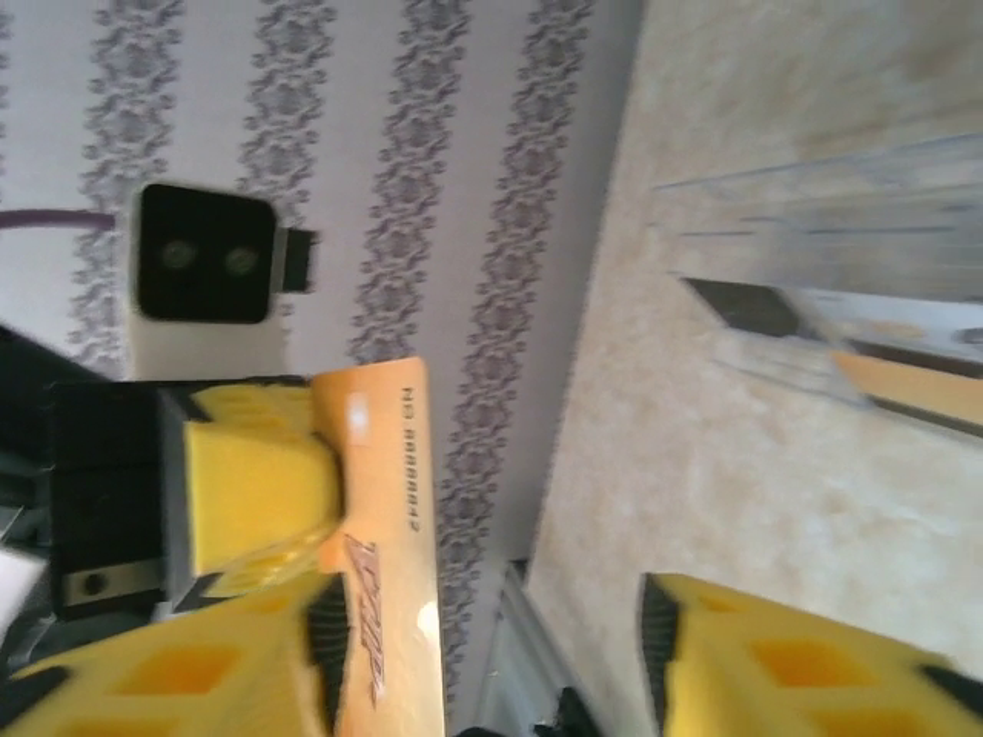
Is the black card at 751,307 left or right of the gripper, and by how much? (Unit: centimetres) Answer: 14.2 centimetres to the right
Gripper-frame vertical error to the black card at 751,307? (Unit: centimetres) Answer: 3.8 centimetres down
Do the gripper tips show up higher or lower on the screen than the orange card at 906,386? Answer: Lower
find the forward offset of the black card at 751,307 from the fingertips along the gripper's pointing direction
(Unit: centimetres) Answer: 24.3 centimetres
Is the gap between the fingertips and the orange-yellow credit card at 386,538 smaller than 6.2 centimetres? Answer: Yes
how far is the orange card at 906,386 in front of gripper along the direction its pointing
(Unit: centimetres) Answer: 16.5 centimetres
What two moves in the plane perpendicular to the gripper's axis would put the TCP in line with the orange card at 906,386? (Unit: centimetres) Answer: 18.2 centimetres to the right, 4.6 centimetres down
